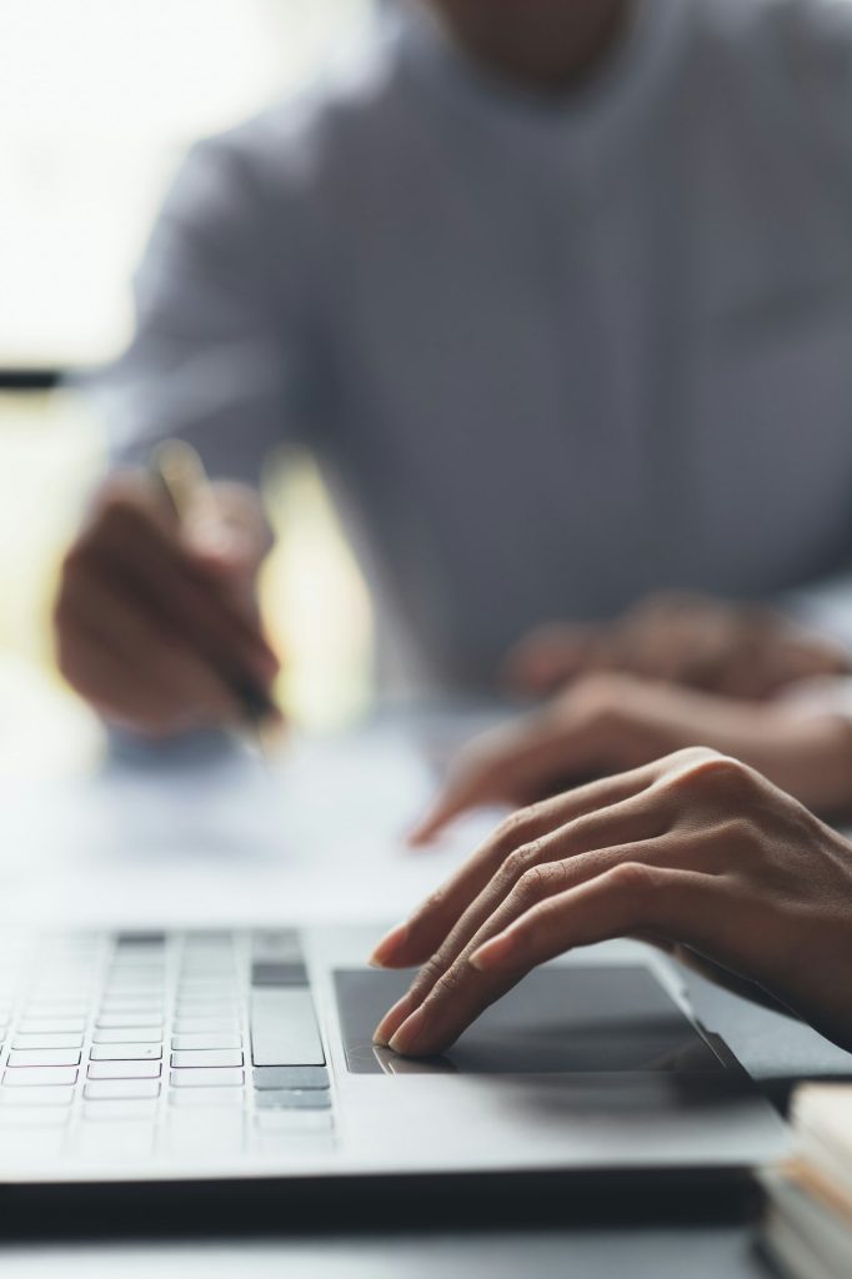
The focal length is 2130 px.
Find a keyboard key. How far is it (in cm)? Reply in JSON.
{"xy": [120, 1089], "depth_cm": 47.1}
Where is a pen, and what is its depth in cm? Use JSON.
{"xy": [200, 496], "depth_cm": 85.3}
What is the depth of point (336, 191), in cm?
100.5
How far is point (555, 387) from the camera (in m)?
1.009
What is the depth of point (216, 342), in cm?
96.8
